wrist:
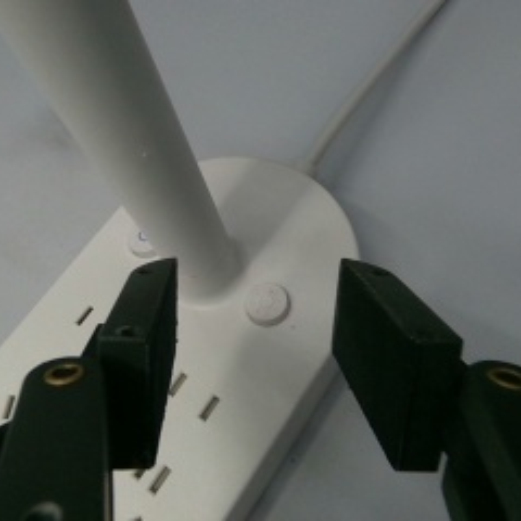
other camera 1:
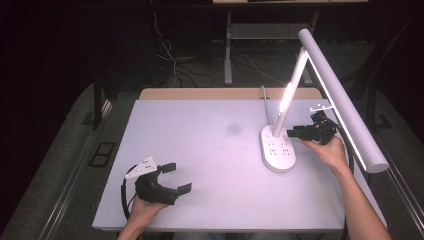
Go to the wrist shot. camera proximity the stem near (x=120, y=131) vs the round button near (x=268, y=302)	the stem
